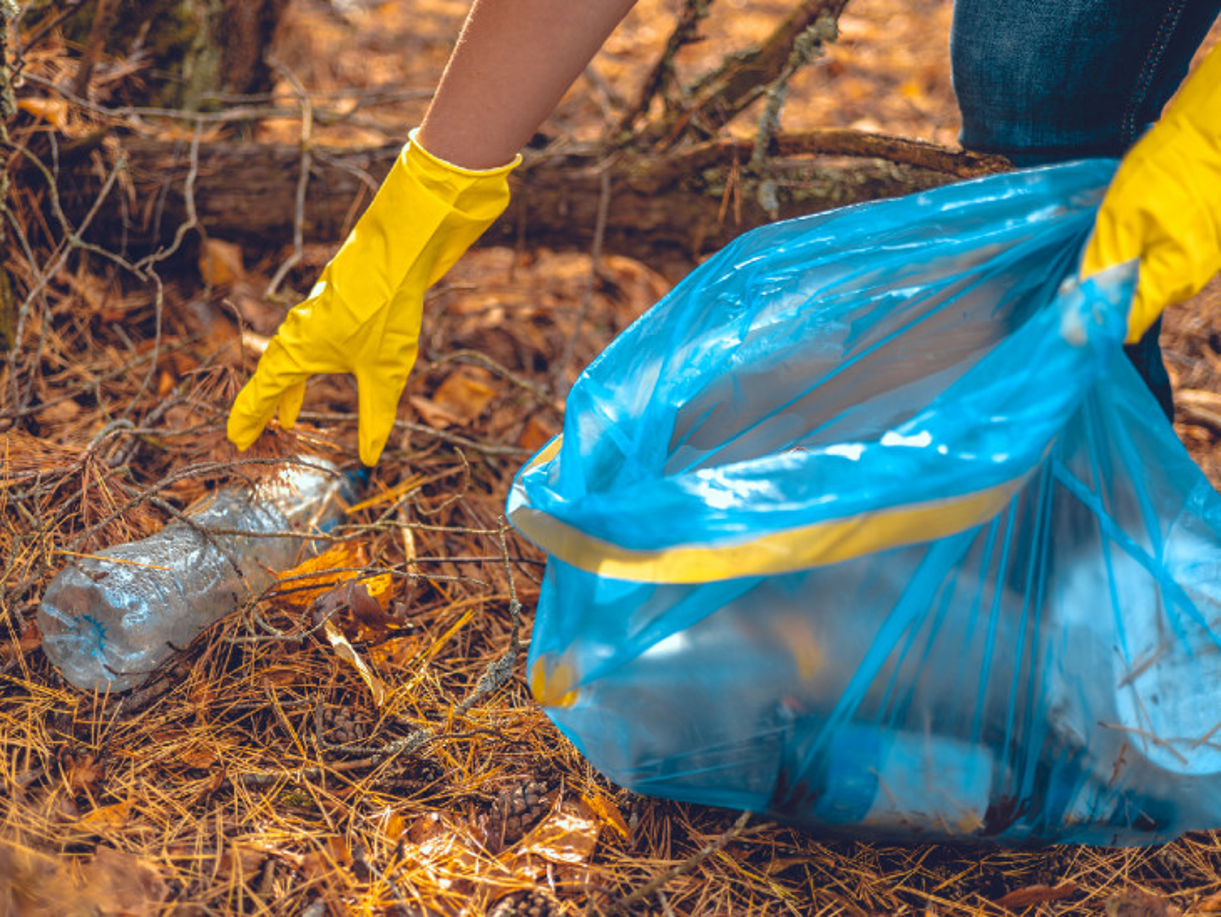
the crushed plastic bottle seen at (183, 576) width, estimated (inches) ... 3.0
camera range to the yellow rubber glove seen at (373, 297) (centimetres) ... 97.5
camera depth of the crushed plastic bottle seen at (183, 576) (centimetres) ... 96.3
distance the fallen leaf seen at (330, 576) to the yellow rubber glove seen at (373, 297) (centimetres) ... 21.9
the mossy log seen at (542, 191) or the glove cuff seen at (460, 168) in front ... glove cuff
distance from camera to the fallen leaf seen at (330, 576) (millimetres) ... 998
